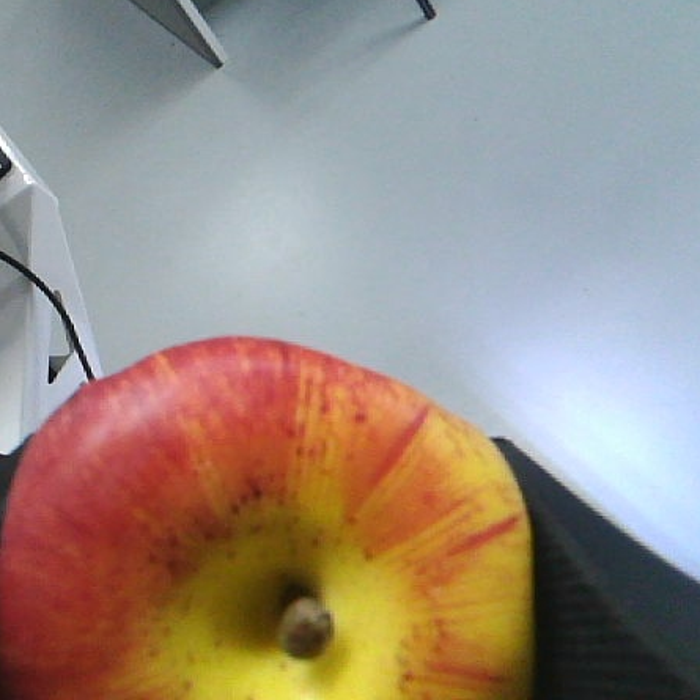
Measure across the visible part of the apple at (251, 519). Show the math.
Real size ≈ 6.1 cm
Edges: (5, 519), (527, 519)
Size in pixels = 527 - 5 = 522 px
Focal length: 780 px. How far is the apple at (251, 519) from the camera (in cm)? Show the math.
Distance from the camera = focal length × real size / size in pixels = 780 × 6.1 / 522 = 9.1 cm
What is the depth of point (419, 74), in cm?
142.1
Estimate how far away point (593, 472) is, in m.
1.012
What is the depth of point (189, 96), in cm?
163.4
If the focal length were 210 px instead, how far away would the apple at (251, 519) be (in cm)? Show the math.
Distance from the camera = focal length × real size / size in pixels = 210 × 6.1 / 522 = 2.5 cm
